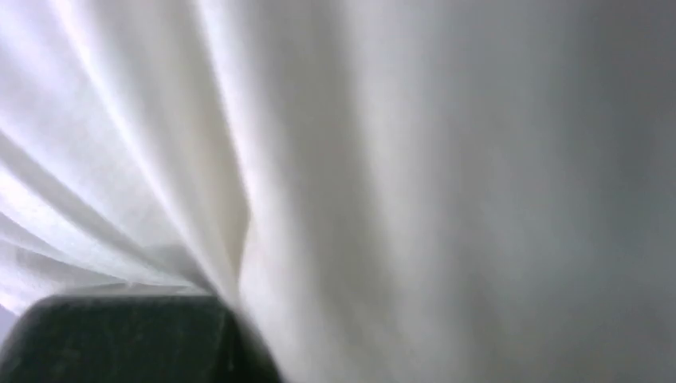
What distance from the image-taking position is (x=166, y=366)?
29mm

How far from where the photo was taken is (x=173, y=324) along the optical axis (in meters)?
0.03

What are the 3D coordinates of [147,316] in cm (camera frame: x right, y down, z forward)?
(-1.8, 1.1, 3.2)

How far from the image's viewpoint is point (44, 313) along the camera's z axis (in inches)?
1.27

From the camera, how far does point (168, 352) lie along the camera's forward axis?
30 millimetres

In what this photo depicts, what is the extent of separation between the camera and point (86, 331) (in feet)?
0.10

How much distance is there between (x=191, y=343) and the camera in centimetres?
3.1

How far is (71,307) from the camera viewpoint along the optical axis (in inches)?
1.28

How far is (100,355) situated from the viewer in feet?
0.10

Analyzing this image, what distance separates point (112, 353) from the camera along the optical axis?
0.03 metres
